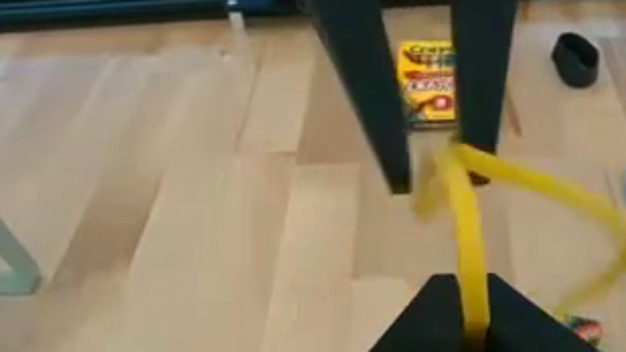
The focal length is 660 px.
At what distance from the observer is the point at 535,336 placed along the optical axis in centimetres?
7.7

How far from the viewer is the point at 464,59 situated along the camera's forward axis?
0.105m

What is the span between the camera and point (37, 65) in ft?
2.026

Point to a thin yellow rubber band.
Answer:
(558, 195)

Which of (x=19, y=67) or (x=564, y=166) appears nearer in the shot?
(x=564, y=166)

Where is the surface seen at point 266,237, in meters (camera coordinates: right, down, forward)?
(-0.028, 0.039, 0.423)

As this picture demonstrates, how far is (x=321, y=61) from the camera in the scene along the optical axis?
555 millimetres

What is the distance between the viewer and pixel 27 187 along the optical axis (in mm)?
497

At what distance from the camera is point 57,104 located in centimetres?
57.0

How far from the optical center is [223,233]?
0.431 metres

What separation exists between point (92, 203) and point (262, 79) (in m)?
0.166

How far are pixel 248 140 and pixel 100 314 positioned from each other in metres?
0.163

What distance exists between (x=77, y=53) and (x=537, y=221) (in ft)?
1.441

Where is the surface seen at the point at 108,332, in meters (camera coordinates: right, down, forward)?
(-0.115, 0.090, 0.391)

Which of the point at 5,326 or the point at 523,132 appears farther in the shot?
the point at 523,132

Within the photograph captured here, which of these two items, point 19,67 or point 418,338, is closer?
point 418,338

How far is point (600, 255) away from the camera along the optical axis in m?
0.366

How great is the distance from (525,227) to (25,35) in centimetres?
50.9
